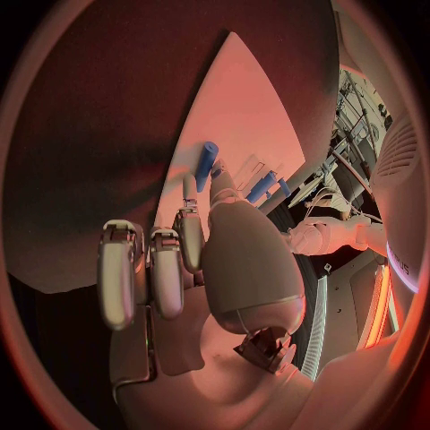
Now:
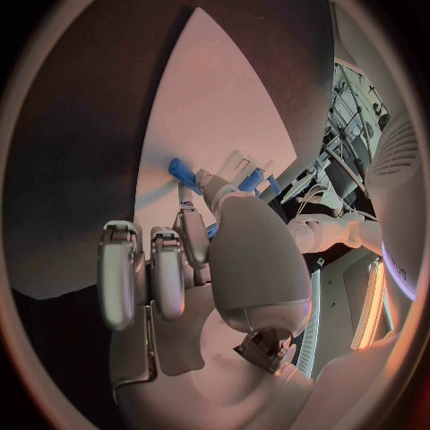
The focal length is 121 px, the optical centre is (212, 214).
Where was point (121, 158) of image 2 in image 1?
[155, 155]
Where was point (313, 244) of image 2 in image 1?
[321, 246]
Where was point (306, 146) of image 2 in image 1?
[314, 150]
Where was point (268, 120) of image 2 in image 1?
[281, 127]
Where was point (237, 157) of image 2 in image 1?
[254, 160]
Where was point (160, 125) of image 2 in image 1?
[194, 129]
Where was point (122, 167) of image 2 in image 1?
[154, 164]
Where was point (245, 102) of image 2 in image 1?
[263, 112]
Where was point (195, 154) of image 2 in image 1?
[219, 157]
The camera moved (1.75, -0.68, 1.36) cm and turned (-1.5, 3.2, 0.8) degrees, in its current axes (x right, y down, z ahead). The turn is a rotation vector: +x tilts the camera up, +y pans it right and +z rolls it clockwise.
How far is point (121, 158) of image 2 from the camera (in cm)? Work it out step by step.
Match in image 1: (155, 155)
Lens distortion: too large to triangulate
Estimated depth ~ 7.7 cm
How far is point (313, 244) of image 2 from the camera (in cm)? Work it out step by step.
Match in image 1: (321, 246)
Lens distortion: too large to triangulate
Estimated depth ~ 32.5 cm
